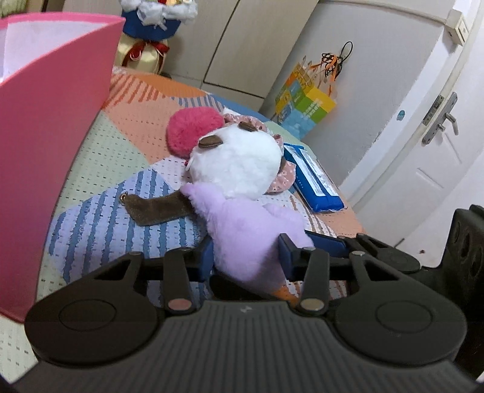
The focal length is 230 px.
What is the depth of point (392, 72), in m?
0.509
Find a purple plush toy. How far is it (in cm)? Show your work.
Position in the image: (244, 229)
Opposite edges: (227, 276), (252, 200)
Size in the image = √((252 - 227)² + (276 - 200)²) = 80 px
Physical size ≈ 5.4 cm
Distance = focal length · physical size / size in the image = 230 · 5.4 / 80 = 15.5 cm
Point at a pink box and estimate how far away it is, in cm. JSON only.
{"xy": [74, 52], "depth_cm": 9.2}
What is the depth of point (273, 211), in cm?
18.0
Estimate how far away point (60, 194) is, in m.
0.133
